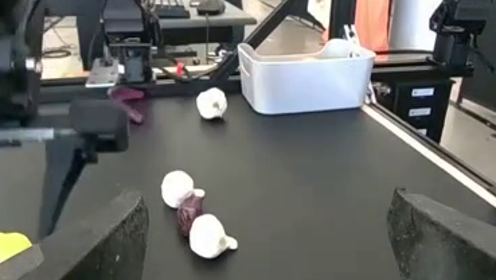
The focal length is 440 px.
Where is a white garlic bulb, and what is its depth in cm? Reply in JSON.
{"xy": [210, 241], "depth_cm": 34.8}
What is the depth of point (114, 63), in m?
0.822
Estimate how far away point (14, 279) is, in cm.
6.4
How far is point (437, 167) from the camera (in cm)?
50.1
